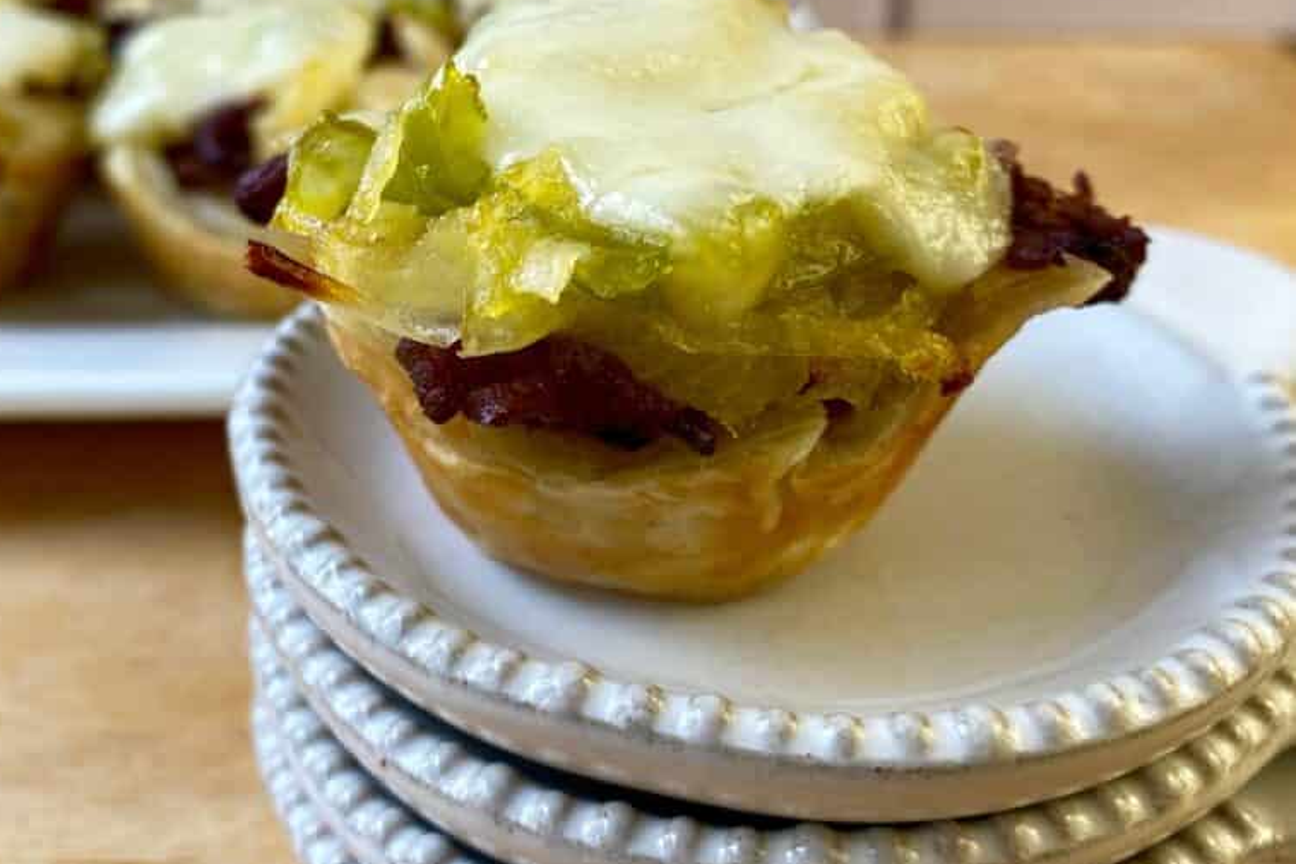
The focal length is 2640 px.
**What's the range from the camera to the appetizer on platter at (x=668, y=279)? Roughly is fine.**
20 centimetres

